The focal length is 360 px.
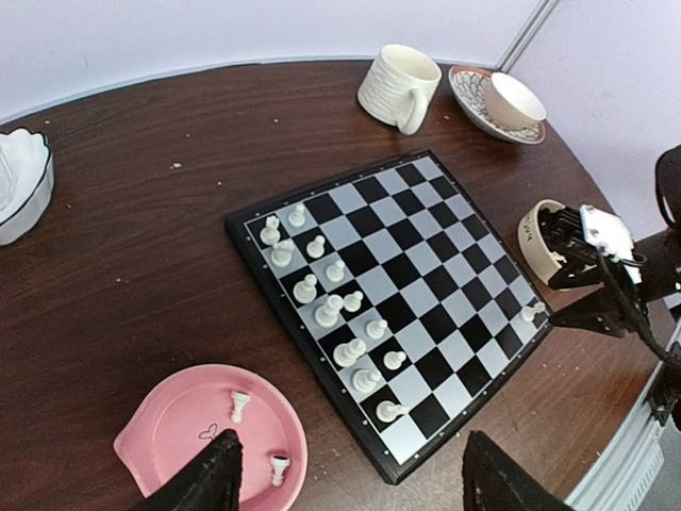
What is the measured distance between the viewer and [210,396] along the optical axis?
0.253 metres

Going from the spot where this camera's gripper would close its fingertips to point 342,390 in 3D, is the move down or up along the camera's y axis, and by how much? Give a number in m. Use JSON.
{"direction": "down", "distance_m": 0.048}

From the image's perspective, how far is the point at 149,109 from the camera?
1.230ft

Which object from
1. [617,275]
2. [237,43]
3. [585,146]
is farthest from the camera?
[585,146]

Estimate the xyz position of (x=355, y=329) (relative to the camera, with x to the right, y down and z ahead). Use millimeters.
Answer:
(5, 55, 309)

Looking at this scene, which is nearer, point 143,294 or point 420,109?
point 143,294

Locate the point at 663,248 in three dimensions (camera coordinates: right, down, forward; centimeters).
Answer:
(26.3, -1.5, 22.1)

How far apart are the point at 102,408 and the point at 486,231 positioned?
0.440 metres

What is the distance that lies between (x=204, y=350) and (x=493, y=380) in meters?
0.272

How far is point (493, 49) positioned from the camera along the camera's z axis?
27.50 inches

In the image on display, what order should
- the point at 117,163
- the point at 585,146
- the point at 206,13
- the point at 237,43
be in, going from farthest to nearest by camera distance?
the point at 585,146 → the point at 237,43 → the point at 206,13 → the point at 117,163

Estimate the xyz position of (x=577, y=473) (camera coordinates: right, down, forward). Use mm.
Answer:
(270, 246, 318)

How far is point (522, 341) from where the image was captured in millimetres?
357

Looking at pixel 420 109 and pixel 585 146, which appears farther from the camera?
pixel 585 146

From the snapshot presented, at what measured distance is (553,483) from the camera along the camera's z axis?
0.305m

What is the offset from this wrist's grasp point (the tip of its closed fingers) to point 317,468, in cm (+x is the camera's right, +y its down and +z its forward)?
(-2.8, 11.3, 16.7)

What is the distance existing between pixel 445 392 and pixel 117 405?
284 mm

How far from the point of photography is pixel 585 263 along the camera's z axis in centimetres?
24.3

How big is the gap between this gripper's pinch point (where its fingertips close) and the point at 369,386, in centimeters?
19.2

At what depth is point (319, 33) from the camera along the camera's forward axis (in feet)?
1.629

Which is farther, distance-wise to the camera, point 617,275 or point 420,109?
point 420,109

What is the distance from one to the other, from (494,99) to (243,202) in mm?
434

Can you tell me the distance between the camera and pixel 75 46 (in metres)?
0.309

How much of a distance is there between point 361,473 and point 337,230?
226 mm

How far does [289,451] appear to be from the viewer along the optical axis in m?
0.244

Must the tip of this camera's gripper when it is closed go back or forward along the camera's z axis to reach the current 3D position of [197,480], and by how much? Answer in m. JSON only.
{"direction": "back", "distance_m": 0.028}

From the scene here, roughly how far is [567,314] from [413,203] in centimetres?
20.5
